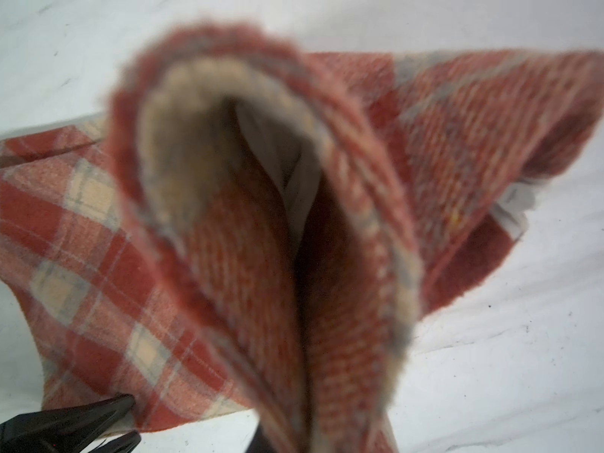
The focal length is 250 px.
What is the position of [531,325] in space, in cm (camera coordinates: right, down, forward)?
(19.0, 7.6, 20.4)

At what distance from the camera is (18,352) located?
0.254 metres

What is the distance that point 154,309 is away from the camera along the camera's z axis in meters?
0.229

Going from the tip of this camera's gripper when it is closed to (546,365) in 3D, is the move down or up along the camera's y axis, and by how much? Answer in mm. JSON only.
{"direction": "down", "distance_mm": 59}

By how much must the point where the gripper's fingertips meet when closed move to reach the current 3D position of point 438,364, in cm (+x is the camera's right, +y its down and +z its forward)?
(11.5, 6.1, 12.1)

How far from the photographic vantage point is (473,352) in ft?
0.696

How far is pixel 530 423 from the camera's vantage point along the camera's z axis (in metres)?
0.217

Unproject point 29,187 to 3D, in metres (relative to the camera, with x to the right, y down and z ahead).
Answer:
(-0.237, -0.032, 0.227)

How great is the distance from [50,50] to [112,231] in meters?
0.140

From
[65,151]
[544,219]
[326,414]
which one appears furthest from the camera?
[65,151]

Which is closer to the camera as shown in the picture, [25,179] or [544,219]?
[544,219]

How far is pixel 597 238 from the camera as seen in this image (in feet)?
0.619

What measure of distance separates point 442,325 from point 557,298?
92 mm

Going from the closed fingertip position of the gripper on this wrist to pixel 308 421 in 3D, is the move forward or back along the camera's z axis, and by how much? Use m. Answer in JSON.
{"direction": "back", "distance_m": 0.036}

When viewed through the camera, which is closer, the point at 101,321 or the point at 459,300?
the point at 459,300

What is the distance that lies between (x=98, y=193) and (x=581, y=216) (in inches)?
15.37

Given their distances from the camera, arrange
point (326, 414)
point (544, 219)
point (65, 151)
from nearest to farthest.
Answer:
1. point (326, 414)
2. point (544, 219)
3. point (65, 151)

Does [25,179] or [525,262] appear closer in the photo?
[525,262]

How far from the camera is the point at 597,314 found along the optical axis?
197 mm

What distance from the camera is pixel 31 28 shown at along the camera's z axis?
8.07 inches

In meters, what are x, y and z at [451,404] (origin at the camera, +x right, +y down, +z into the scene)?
(0.132, 0.147, 0.221)

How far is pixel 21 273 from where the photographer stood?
9.42 inches

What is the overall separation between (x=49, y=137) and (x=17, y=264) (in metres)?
0.114

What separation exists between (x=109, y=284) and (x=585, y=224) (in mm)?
396

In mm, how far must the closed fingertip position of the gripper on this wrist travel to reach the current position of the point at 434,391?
189

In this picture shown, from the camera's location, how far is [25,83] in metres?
0.212

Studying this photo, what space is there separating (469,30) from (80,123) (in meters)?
0.308
